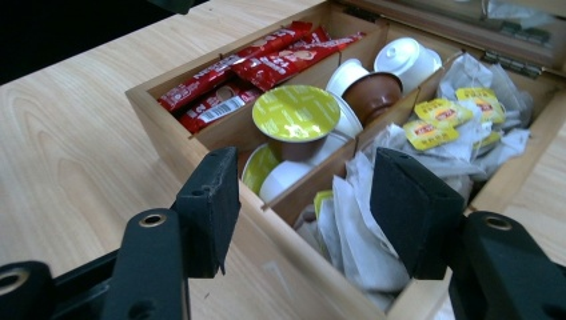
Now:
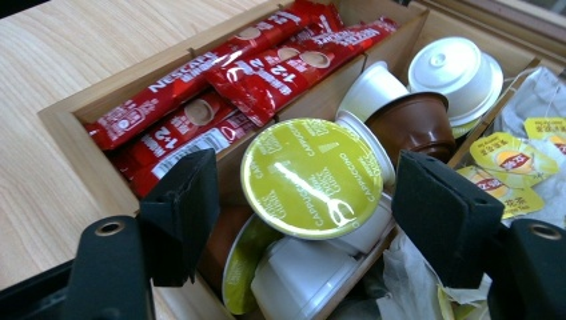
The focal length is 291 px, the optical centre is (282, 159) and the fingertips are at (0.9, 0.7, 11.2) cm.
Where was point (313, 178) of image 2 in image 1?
[296, 112]
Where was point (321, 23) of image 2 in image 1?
[313, 38]
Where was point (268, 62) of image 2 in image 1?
[272, 58]
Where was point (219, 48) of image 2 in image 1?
[239, 52]
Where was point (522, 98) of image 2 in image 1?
[456, 76]
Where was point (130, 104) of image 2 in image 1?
[181, 86]
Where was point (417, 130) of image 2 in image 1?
[374, 96]
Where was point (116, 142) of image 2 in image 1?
[174, 106]
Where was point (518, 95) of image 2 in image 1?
[451, 73]
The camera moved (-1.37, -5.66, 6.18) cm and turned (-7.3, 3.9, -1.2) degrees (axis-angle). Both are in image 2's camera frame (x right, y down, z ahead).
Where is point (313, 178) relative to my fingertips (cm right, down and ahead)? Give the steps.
Same point in image 1: (296, 112)
Lens distortion: small
Corrected for the turn = (296, 112) rotated by (7.3, -3.9, 1.2) degrees = (278, 73)
Parallax in y = 73 - 178 = -105 px
Pixels from centre = 73 - 159 = -86 px
Depth = (focal length * move down - pixels from centre * move ahead) / parallax = (291 * (-5.66) - (-86) * 6.18) / (-105) = (-1647.06 - (-531.48)) / (-105) = -1115.58 / (-105) = 10.6 cm
Right of the camera = (x - centre x) * depth / focal length = (313 - 282) * 10.6 / 291 = 1.1 cm
Down from the camera = (y - centre y) * depth / focal length = (178 - 159) * 10.6 / 291 = 0.7 cm
Offset = (right, down, depth) - fingertips = (1.1, 0.7, 10.6) - (0.9, 0.7, 11.2) = (0.2, 0.0, -0.6) cm
If I closed now, would that point be between the fingertips? yes
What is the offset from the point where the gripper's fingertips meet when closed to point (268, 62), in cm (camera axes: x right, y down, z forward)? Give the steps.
Same point in image 1: (272, 58)
Lens distortion: small
Corrected for the turn = (272, 58) rotated by (7.3, -3.9, 1.2) degrees = (254, 13)
Parallax in y = 13 - 62 = -49 px
Pixels from centre = 13 - 159 = -146 px
Depth = (focal length * move down - pixels from centre * move ahead) / parallax = (291 * (-5.66) - (-146) * 6.18) / (-49) = (-1647.06 - (-902.28)) / (-49) = -744.78 / (-49) = 15.2 cm
Right of the camera = (x - centre x) * depth / focal length = (268 - 282) * 15.2 / 291 = -0.7 cm
Down from the camera = (y - centre y) * depth / focal length = (62 - 159) * 15.2 / 291 = -5.1 cm
Offset = (right, down, depth) - fingertips = (-0.7, -5.1, 15.2) - (0.9, 0.7, 11.2) = (-1.6, -5.8, 4.0) cm
If I closed now, would that point be between the fingertips? no
